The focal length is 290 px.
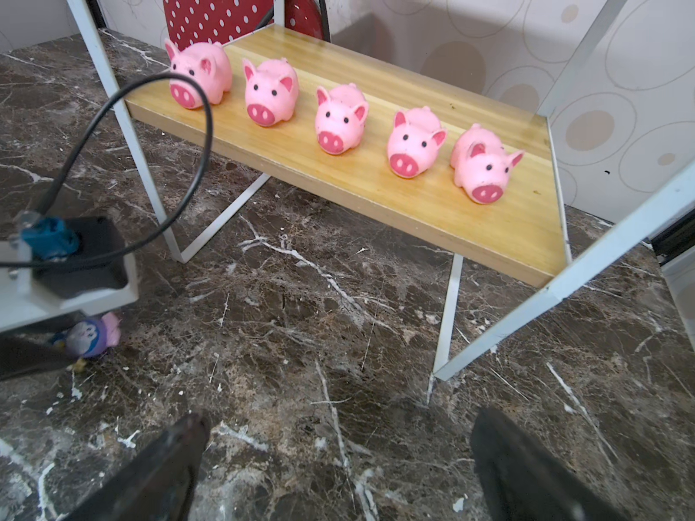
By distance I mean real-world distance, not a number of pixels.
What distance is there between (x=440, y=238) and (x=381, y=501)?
0.189 m

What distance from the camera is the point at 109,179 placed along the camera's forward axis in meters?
0.359

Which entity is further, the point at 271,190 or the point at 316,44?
the point at 271,190

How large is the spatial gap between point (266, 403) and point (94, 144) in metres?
0.410

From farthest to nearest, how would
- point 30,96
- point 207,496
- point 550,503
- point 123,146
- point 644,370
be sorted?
point 30,96 > point 123,146 > point 644,370 > point 207,496 > point 550,503

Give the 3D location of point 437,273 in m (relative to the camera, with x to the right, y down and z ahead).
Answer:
(0.109, 0.014, 0.358)

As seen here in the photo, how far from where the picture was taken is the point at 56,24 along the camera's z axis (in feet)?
1.930

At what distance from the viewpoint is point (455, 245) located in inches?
6.46

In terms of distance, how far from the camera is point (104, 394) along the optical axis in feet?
0.742

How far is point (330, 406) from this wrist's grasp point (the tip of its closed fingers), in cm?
16.9

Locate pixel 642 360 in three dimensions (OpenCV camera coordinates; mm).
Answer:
(331, 104, 334)

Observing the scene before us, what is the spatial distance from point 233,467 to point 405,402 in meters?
0.147

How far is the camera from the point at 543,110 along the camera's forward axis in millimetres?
276

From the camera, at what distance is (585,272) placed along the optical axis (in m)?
0.140

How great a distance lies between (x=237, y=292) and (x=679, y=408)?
0.466 m

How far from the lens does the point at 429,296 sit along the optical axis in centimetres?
33.6

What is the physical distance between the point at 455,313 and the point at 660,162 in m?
0.418

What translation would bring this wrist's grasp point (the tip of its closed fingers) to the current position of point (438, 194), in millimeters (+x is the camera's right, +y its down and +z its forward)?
(56, -88, 83)

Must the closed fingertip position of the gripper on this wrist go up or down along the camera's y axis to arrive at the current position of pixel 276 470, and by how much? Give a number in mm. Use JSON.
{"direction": "down", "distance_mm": 97}

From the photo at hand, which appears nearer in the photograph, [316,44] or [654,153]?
[316,44]

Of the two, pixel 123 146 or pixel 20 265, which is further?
pixel 123 146

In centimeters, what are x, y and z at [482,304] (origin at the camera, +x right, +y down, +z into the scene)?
(15.7, 4.7, 34.2)

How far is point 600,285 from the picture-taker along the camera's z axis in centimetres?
39.2

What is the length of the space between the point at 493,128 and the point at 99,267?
0.289 metres

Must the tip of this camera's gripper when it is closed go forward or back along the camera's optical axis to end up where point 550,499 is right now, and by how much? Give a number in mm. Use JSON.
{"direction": "back", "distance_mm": 32}

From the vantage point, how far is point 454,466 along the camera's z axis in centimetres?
24.0

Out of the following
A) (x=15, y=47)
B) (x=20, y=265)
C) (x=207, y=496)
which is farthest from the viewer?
(x=15, y=47)
